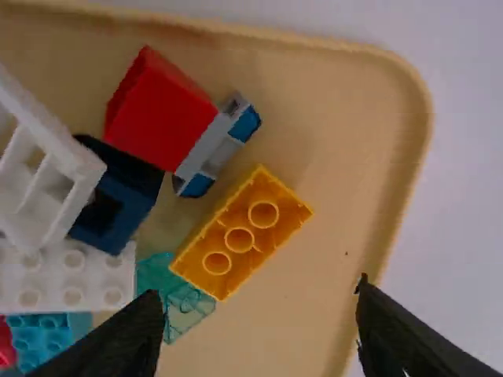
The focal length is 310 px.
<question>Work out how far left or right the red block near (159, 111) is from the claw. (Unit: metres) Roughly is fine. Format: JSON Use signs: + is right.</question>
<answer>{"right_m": -0.04}</answer>
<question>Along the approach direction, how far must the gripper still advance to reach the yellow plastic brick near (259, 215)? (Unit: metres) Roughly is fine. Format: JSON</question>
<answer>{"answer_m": 0.05}</answer>
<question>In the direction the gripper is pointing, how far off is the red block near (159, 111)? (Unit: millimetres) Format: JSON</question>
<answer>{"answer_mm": 43}</answer>
